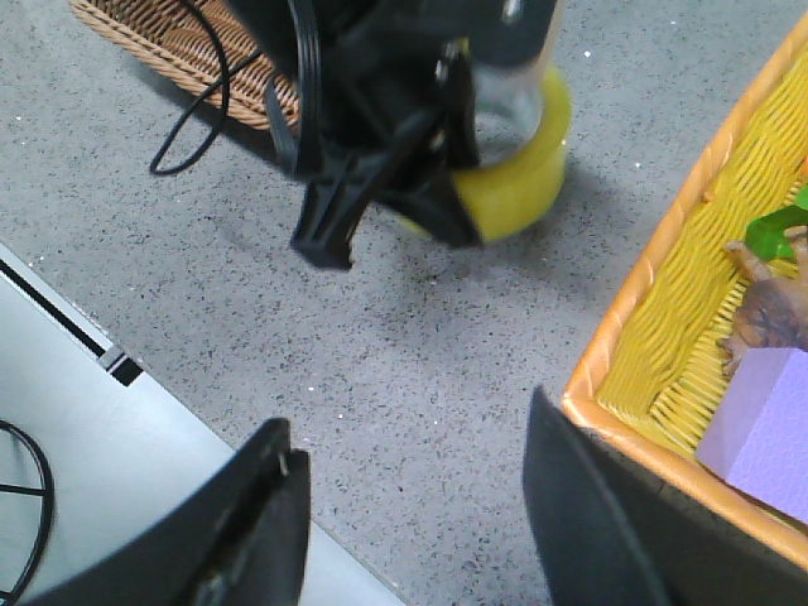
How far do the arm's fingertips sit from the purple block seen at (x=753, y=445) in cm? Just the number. 18.9
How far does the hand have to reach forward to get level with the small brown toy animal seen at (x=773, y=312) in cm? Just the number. 18.4
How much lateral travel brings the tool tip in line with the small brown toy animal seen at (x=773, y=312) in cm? 17.7 right
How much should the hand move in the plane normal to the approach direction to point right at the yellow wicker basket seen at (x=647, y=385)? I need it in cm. 11.7 right; 8.2 down
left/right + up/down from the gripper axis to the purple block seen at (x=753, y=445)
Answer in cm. 13.4 right; 7.3 down
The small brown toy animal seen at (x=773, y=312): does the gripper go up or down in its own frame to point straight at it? down
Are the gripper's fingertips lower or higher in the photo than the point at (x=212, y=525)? higher
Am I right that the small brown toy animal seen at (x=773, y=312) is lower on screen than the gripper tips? no
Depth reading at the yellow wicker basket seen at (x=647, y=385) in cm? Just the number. 30.8
